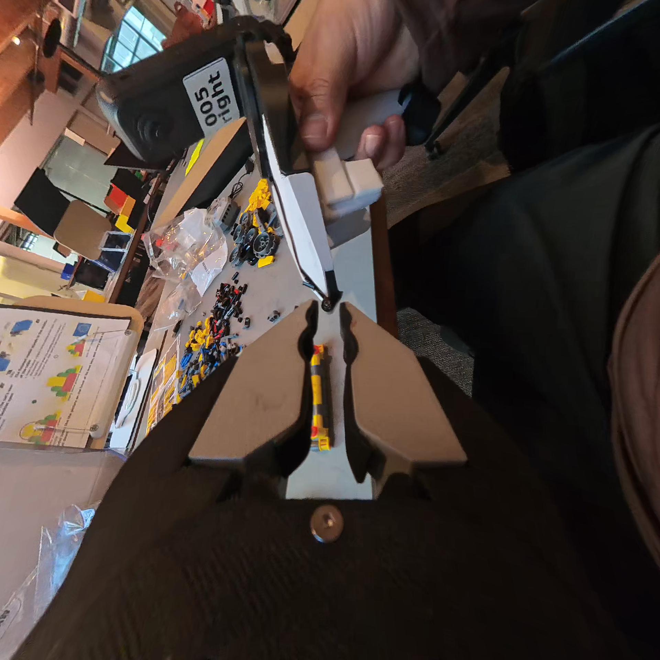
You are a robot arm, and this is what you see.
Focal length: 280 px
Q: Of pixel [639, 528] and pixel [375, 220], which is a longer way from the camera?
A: pixel [375, 220]
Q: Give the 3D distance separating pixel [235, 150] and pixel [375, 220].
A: 554 millimeters
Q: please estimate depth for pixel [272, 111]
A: 133 millimeters
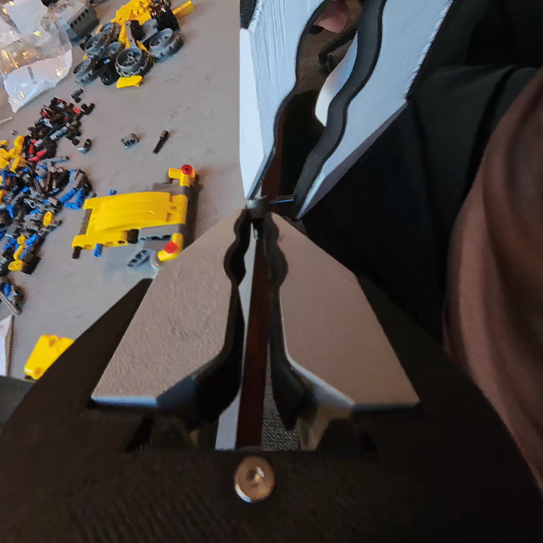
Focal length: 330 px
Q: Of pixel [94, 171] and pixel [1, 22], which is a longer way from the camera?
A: pixel [1, 22]
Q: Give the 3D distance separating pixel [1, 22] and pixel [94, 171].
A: 359 millimeters
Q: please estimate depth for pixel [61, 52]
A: 438 millimeters
